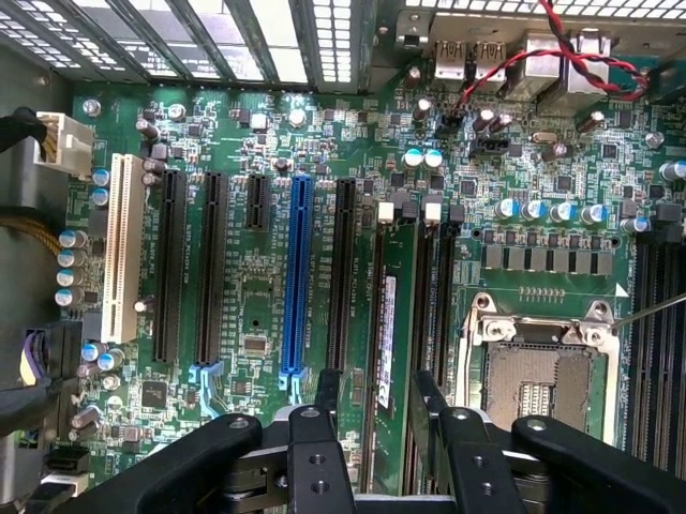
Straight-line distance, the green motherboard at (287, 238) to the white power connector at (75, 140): ten centimetres.
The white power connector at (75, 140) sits nineteen centimetres from the camera.
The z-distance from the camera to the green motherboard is twenty centimetres.
